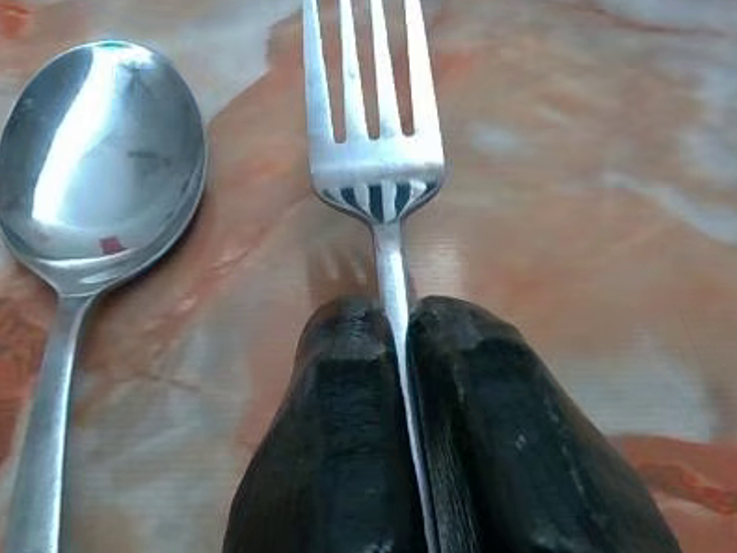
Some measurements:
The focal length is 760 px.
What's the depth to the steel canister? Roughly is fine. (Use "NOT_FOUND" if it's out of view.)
NOT_FOUND
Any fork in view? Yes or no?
yes
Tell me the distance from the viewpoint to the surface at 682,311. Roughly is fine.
Looks like 14 cm.
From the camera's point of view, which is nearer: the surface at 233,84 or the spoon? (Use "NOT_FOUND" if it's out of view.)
It looks like the spoon is nearer.
